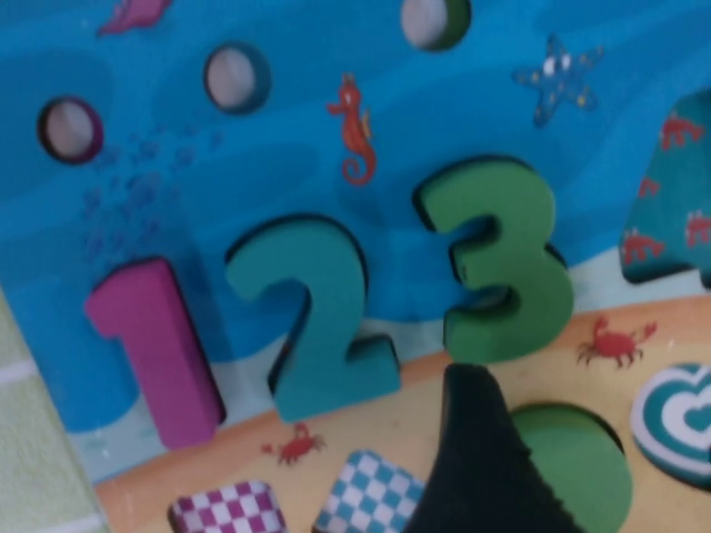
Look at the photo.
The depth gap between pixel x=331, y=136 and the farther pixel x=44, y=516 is 3.1 cm.
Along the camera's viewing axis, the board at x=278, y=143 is 13.9 cm out.
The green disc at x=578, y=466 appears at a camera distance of 14.8 cm.
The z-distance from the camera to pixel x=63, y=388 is 15.5 cm.
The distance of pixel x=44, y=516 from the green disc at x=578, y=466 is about 12.9 cm.
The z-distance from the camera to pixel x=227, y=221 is 14.3 cm.
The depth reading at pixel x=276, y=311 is 14.8 cm.
